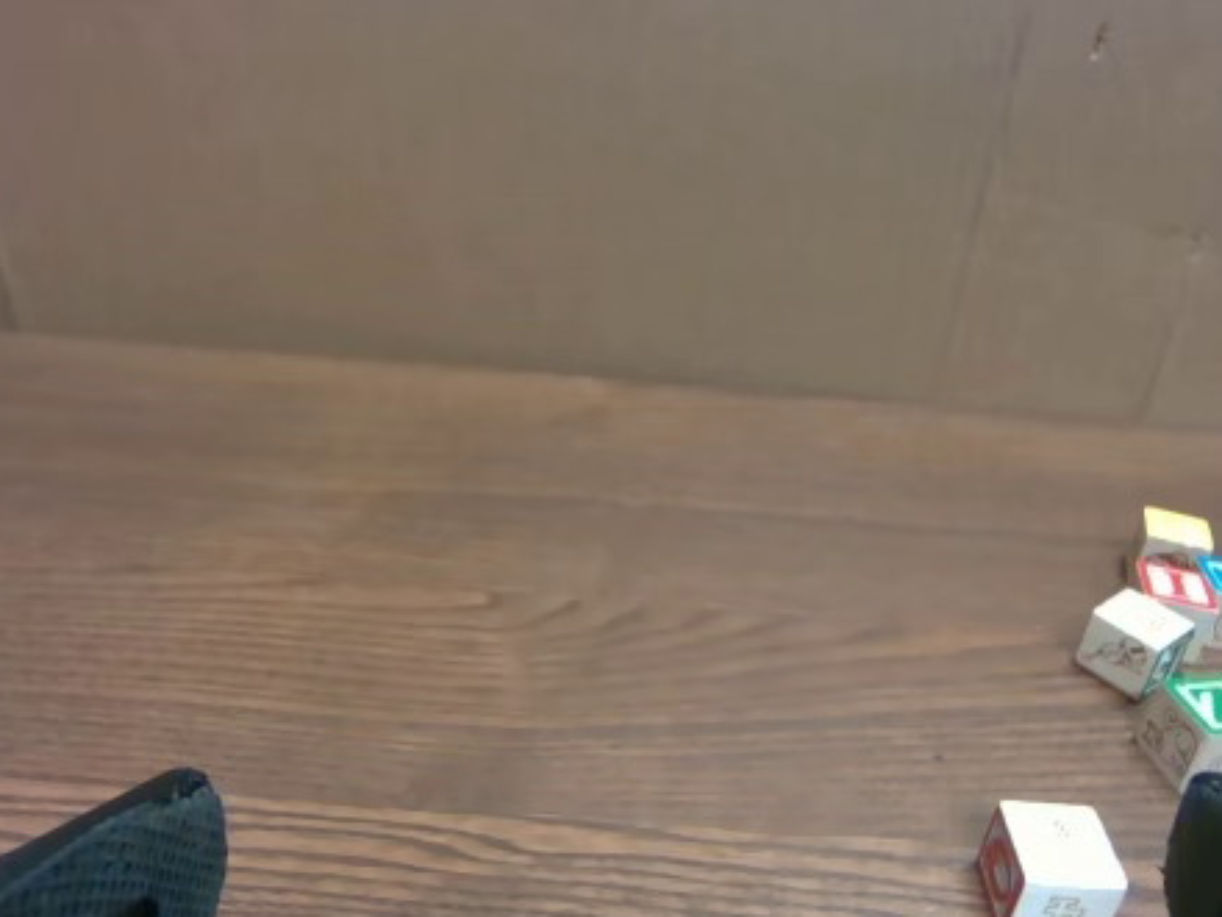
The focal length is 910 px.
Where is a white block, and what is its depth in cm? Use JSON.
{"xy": [1048, 862], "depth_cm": 25.9}
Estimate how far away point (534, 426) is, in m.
0.543
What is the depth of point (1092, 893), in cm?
25.5
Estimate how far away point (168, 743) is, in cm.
31.0
